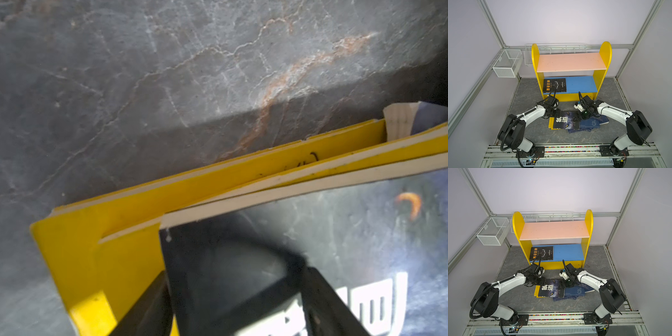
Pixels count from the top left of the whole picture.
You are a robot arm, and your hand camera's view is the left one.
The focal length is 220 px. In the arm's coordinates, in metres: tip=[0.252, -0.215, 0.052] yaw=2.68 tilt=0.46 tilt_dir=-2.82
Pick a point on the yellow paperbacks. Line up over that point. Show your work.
Yellow paperbacks: at (109, 262)
Where the gripper would land: (232, 284)
Error right in the image ≈ -0.050 m
Error up in the image ≈ 0.009 m
Image right, in the arm's axes = (cos(yaw), sin(yaw)) = (cos(2.68), sin(2.68)) = (-0.895, 0.445)
Image up, in the arm's axes = (-sin(yaw), cos(yaw)) = (-0.445, -0.895)
Move = error right * image right + error up * image up = -0.050 * (-0.895, 0.445) + 0.009 * (-0.445, -0.895) = (0.041, -0.030) m
Target = tip + move = (0.252, -0.215) + (0.041, -0.030) = (0.293, -0.245) m
Length of the move = sqrt(0.041^2 + (-0.030)^2) = 0.051 m
Lined up to begin with (within 0.02 m)? 0.051 >= 0.02, so no
